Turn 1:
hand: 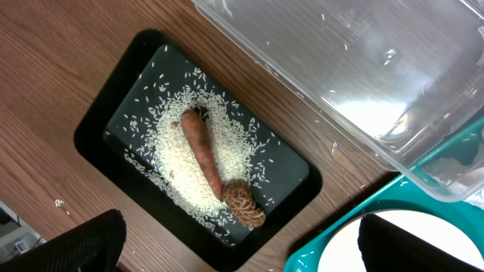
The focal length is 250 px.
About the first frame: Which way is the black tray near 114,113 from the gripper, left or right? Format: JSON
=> {"estimate": "left"}
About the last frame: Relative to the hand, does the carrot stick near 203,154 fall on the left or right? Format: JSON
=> {"estimate": "left"}
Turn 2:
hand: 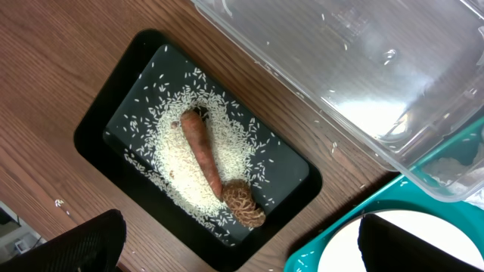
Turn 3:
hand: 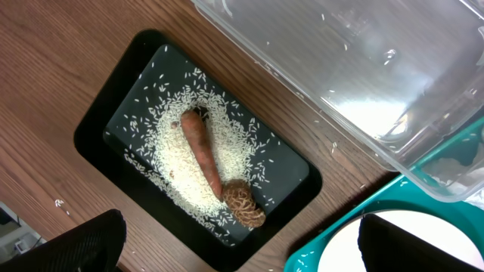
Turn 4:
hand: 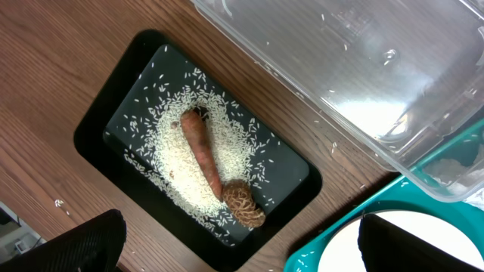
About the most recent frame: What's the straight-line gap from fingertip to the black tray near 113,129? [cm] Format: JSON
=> {"estimate_cm": 30.6}
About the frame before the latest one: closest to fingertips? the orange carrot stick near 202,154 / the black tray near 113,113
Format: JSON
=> {"estimate": "orange carrot stick"}
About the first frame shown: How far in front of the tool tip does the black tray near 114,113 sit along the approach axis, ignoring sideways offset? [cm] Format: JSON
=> {"estimate_cm": 24.2}
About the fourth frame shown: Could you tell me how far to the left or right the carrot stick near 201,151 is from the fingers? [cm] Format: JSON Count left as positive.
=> {"left_cm": 5.0}
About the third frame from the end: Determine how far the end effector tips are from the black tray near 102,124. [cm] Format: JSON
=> {"estimate_cm": 30.5}
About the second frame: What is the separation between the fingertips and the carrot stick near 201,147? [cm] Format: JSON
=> {"estimate_cm": 21.2}
